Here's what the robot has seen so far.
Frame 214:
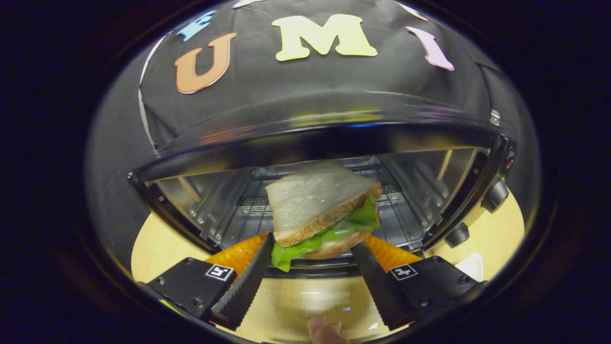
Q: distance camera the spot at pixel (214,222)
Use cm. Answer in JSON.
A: {"answer_cm": 17.1}
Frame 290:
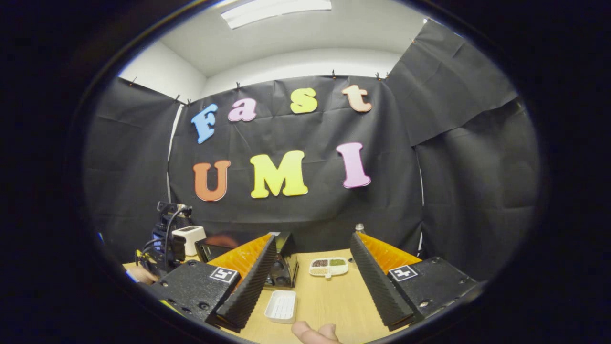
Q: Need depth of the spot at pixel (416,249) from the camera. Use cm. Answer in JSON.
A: {"answer_cm": 72.7}
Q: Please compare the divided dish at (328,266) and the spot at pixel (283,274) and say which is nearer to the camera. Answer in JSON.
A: {"answer": "spot at pixel (283,274)"}
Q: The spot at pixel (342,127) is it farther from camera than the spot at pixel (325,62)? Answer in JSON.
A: {"answer": false}
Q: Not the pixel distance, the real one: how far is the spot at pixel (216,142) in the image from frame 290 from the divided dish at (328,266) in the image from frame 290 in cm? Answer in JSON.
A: {"answer_cm": 109.4}
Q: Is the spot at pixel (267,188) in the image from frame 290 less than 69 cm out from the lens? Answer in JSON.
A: {"answer": false}
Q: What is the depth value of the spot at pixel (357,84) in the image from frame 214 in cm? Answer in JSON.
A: {"answer_cm": 40.1}
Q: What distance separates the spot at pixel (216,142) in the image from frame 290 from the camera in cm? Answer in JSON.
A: {"answer_cm": 94.2}
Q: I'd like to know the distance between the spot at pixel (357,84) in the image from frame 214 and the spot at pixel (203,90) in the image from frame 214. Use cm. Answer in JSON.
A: {"answer_cm": 52.4}
